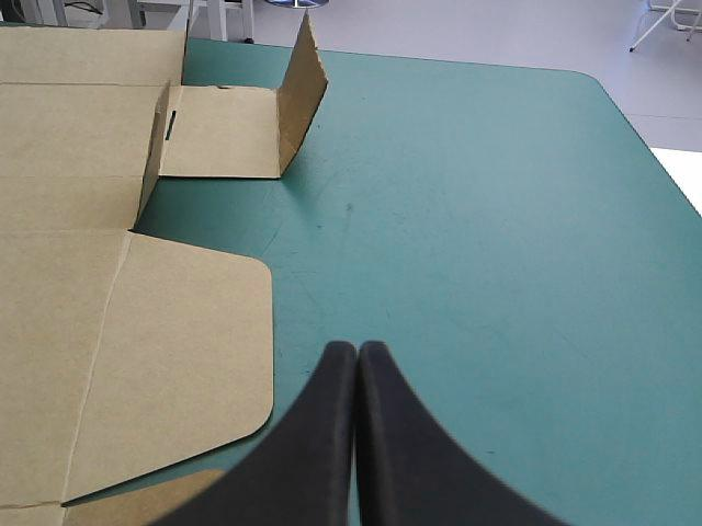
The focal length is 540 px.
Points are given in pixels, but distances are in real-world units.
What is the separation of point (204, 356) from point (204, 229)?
4.94 inches

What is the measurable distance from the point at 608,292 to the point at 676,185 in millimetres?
200

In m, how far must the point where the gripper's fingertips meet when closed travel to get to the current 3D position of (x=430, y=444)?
0.044

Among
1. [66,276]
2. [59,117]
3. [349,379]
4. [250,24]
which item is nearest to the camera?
[349,379]

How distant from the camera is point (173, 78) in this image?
621 millimetres

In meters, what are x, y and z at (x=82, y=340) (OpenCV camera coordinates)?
(-0.157, 0.060, 0.321)

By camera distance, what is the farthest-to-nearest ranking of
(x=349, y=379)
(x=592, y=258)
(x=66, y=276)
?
(x=592, y=258), (x=66, y=276), (x=349, y=379)

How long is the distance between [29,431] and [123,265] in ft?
0.417

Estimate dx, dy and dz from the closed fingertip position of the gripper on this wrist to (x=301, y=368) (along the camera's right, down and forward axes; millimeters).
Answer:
(-30, 45, 198)

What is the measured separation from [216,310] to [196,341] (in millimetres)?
27

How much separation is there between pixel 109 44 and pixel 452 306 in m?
0.564

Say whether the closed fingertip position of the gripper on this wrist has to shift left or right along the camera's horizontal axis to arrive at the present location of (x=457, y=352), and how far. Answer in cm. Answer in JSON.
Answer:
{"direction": "right", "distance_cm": 6.6}

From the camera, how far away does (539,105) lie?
2.111 ft

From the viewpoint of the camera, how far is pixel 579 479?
28.1 cm

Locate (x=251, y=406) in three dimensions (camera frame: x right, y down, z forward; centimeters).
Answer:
(-5.3, 9.2, 29.6)

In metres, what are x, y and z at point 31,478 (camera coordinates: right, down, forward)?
(-0.149, 0.113, 0.255)

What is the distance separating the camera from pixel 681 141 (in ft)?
7.210

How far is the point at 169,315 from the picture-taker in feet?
1.121

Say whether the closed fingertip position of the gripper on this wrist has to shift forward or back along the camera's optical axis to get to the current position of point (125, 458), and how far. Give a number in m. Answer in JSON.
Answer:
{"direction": "forward", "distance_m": 0.144}

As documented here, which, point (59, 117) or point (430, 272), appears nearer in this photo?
point (430, 272)

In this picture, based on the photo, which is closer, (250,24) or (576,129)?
(576,129)

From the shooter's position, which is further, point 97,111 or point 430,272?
point 97,111

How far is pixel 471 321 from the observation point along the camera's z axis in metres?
0.362

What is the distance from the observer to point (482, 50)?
9.110ft

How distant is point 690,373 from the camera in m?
0.343

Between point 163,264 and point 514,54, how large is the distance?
275.3cm

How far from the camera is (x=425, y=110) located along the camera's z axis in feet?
2.001
